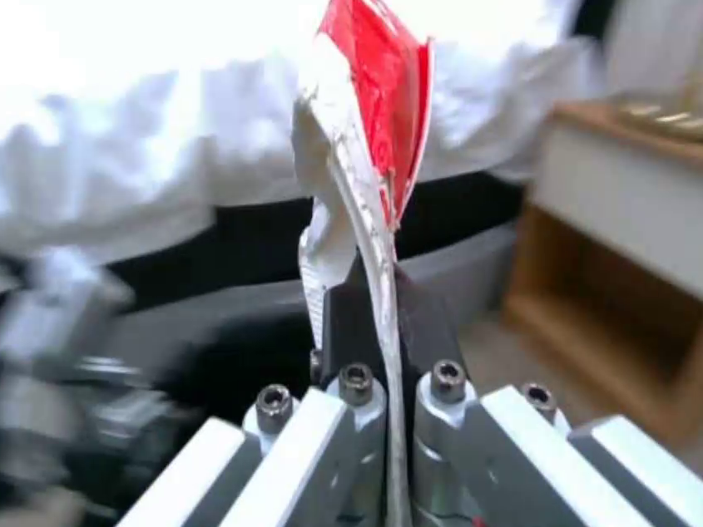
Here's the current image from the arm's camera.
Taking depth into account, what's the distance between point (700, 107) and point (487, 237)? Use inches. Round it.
Close to 18 in.
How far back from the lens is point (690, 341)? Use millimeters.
About 954 mm.
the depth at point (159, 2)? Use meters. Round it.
I'd estimate 0.52 m.
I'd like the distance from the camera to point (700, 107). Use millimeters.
It's 856 mm away.
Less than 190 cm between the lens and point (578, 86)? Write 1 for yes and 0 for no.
1
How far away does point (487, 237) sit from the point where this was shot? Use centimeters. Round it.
I'd estimate 102 cm.
